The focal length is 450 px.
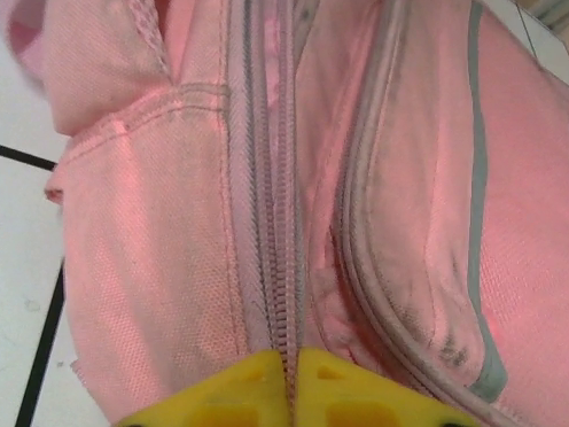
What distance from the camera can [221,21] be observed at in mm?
121

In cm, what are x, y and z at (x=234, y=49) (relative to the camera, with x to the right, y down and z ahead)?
(-1.3, -4.3, 11.7)

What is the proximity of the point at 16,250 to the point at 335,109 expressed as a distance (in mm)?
113

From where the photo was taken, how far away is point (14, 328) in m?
0.126

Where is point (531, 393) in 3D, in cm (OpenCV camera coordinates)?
(8.6, 6.2, 15.7)

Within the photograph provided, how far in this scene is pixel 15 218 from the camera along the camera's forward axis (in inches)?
5.43

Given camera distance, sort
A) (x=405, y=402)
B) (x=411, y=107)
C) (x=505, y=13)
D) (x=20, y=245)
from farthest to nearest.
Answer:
(x=505, y=13), (x=411, y=107), (x=20, y=245), (x=405, y=402)

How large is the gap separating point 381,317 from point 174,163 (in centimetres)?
6.9

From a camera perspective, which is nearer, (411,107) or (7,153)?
(7,153)

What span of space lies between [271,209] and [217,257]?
0.017 m

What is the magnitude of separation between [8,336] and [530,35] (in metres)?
0.582

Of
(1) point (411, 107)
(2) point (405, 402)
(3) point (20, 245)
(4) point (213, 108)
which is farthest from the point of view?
(1) point (411, 107)

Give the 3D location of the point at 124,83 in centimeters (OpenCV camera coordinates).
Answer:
(-4.1, -3.3, 11.5)

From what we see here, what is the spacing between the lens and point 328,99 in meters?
0.160

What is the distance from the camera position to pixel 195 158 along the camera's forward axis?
0.355 ft

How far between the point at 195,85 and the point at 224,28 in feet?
0.065

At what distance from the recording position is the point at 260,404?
0.070 meters

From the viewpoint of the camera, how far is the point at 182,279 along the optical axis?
10.3cm

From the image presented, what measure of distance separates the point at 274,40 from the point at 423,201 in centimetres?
7.4

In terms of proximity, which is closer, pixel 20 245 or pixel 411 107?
pixel 20 245

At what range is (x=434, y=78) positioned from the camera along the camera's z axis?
19.1 cm

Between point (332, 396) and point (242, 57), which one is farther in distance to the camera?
point (242, 57)

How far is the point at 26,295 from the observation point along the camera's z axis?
13.2cm
